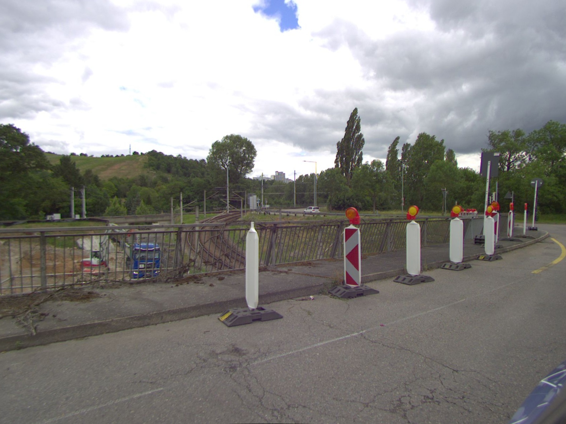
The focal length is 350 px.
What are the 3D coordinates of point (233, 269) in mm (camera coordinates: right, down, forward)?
(-5028, 5560, 35279)

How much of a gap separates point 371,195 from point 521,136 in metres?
28.6

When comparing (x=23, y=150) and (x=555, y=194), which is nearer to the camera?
(x=555, y=194)

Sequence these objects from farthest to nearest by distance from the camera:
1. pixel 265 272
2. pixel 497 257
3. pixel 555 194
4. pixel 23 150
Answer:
pixel 23 150 > pixel 555 194 > pixel 265 272 > pixel 497 257

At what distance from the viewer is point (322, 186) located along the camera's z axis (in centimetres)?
7378

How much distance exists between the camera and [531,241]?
14812mm

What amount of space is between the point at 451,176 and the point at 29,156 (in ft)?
253

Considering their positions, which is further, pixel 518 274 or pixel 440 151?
pixel 440 151

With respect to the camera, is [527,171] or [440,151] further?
[440,151]

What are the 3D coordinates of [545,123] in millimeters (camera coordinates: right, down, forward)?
(46333, -15026, 63547)

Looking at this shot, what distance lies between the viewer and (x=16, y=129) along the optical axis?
7180cm

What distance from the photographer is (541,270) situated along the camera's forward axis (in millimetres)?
8591

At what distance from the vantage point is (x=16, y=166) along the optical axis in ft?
231

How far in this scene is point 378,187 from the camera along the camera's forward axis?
2687 inches

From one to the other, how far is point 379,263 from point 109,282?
107 ft

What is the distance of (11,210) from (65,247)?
83.8 feet

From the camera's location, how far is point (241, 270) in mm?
35221

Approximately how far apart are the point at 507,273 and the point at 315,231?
4450 millimetres

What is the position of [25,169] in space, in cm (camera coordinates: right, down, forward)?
(-5563, -878, 7383)

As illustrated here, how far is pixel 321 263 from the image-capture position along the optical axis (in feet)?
27.4

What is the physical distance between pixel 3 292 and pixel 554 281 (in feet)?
117

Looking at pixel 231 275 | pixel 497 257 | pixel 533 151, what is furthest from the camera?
pixel 533 151

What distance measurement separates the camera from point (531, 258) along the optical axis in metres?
10.4
